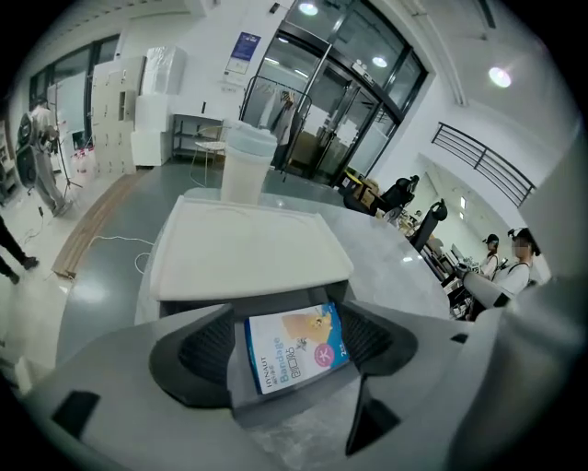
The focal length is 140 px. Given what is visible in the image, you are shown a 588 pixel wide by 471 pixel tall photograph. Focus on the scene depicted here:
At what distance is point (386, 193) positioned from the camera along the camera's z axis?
1.747m

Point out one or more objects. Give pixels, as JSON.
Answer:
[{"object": "open box", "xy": [287, 406]}]

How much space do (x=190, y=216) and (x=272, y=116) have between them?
2.669 meters

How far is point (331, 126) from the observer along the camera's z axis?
236.5cm

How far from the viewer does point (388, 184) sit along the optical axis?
3.562 metres

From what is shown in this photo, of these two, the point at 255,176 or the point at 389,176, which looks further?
the point at 389,176

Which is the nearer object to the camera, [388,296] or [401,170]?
[388,296]

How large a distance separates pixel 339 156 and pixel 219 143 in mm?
2560

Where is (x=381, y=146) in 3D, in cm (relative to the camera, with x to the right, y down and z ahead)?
(230.3, -234.2, 296.6)

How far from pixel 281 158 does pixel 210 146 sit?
1.548m

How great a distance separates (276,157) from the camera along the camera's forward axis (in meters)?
2.539

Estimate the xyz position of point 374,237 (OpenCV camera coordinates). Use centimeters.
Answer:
(32.6, 0.7, 52.5)

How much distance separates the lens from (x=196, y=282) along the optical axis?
0.107m

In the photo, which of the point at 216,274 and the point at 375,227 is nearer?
the point at 216,274

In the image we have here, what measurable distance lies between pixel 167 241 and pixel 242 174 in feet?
0.511

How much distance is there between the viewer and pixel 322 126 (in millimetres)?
2327

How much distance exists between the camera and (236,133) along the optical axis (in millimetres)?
171

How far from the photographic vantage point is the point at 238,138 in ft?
0.570
